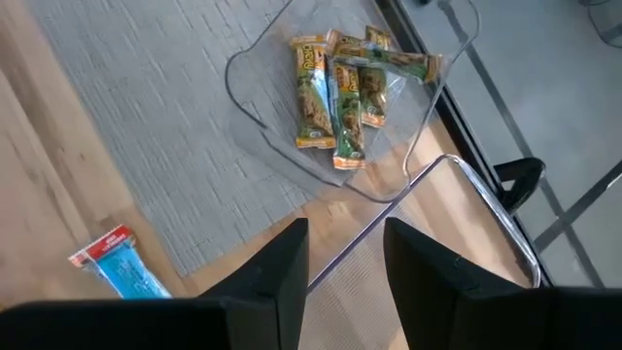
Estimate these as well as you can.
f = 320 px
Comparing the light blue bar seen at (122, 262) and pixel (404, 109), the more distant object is pixel (404, 109).
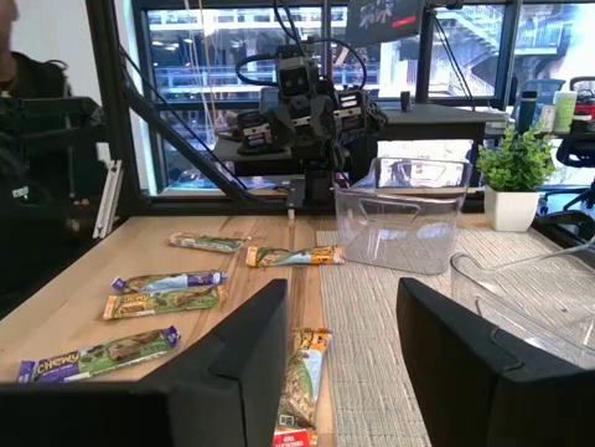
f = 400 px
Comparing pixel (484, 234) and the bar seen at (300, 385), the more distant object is pixel (484, 234).
